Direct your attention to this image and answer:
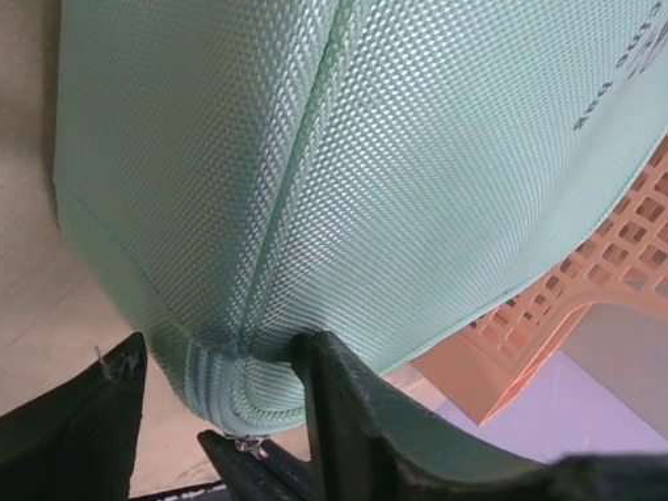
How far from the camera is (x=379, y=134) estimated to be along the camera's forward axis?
0.366ft

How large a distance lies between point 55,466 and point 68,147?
100 millimetres

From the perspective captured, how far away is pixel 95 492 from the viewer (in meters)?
0.091

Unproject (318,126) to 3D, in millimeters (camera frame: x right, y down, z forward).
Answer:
(-3, -22, 101)

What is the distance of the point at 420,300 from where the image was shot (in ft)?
0.571

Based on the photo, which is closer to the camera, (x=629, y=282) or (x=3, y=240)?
(x=3, y=240)

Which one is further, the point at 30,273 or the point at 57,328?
the point at 57,328

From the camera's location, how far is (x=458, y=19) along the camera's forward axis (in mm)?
107

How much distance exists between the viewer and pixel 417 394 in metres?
0.723

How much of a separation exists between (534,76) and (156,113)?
0.289ft

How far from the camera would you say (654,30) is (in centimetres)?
17.7

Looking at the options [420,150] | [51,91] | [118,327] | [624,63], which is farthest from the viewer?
[118,327]

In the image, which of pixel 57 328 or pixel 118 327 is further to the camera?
pixel 118 327

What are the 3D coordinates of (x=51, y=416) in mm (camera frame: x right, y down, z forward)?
(-44, 26, 84)

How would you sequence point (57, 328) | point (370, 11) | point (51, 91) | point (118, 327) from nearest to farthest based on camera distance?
point (370, 11) → point (51, 91) → point (57, 328) → point (118, 327)

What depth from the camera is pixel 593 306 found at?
1.816 feet

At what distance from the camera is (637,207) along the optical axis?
43.5 cm

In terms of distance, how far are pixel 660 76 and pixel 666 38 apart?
2.6 centimetres

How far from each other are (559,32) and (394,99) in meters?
0.052

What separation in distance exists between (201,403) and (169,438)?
0.216 m

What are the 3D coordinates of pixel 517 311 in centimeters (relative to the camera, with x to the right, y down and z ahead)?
(15.7, 5.3, 51.1)

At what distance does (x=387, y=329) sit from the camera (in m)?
0.171

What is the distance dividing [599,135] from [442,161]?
94mm
